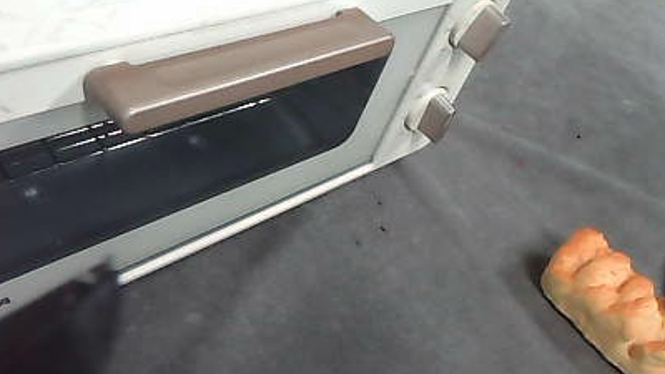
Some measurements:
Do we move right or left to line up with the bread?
right
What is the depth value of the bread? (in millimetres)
492 mm
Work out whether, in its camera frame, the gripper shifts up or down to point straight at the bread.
down
